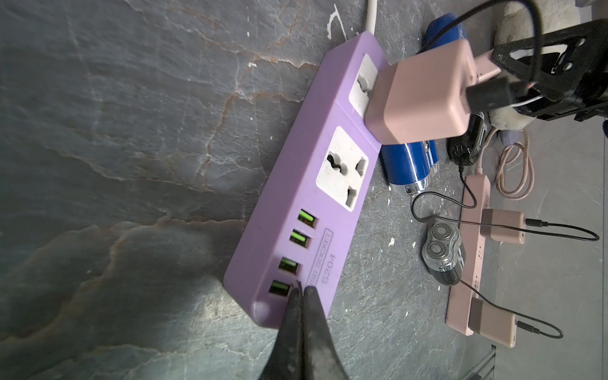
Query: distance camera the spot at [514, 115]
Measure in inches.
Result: 15.5in
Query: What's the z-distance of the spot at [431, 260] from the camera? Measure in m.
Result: 0.240m
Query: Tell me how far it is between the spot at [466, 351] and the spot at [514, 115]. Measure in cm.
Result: 42.5cm
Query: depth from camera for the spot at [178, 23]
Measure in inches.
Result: 3.6in
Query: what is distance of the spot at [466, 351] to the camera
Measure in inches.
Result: 15.8in
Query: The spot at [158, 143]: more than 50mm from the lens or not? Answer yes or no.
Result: Yes
